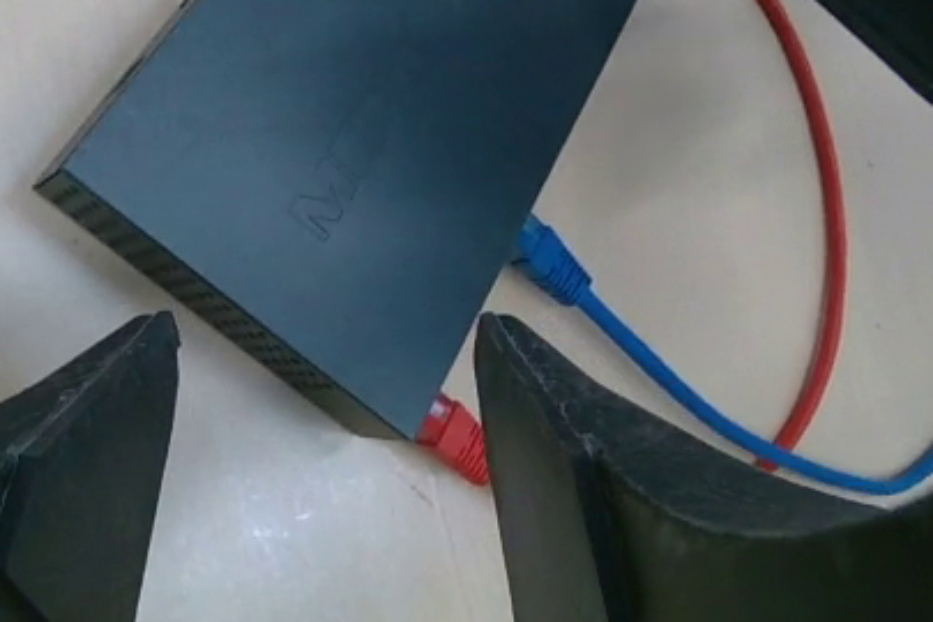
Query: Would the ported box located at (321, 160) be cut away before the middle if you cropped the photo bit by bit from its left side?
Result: Yes.
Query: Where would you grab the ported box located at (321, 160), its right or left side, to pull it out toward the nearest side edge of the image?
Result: Left.
